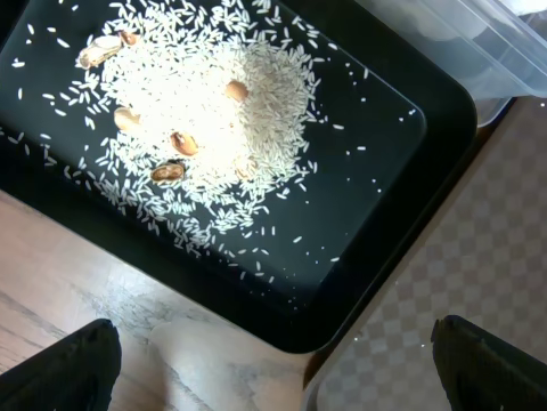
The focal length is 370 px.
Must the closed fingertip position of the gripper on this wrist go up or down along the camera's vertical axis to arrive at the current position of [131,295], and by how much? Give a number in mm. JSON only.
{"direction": "down", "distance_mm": 28}

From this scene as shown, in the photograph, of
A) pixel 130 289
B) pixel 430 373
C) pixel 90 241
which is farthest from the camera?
pixel 430 373

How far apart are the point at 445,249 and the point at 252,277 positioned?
13.9cm

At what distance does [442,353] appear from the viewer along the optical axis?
8.8 cm

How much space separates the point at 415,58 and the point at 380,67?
1.15 inches

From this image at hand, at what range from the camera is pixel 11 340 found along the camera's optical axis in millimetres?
251

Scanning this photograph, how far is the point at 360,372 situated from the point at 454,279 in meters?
0.098

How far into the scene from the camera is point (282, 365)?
0.899 feet

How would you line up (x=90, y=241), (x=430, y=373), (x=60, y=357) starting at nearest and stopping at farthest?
(x=60, y=357), (x=90, y=241), (x=430, y=373)

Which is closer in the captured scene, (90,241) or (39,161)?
(90,241)

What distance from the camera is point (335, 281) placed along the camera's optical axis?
25.4cm

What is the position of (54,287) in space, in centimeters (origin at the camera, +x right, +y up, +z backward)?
(-14.7, -5.5, -24.7)

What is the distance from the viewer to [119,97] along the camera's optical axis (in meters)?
0.229

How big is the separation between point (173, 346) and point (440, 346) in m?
0.216

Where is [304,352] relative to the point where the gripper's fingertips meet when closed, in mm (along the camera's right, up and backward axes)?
(20, -55, -128)

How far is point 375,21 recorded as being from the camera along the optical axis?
199mm

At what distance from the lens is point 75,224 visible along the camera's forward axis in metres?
0.213

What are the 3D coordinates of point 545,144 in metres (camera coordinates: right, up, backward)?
(0.191, 0.043, -0.258)

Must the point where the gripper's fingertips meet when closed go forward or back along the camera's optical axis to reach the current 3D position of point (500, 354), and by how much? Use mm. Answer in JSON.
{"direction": "back", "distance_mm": 29}

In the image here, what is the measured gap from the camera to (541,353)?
286mm

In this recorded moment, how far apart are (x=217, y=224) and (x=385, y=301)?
13.3 cm

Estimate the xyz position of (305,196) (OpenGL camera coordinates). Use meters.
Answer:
(0.022, 0.006, -0.249)

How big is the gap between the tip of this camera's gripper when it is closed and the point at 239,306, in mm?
150

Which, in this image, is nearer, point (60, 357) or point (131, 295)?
point (60, 357)

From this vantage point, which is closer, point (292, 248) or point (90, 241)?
point (90, 241)

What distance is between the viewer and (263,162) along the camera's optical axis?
0.241 meters

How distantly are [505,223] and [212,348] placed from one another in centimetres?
23.0
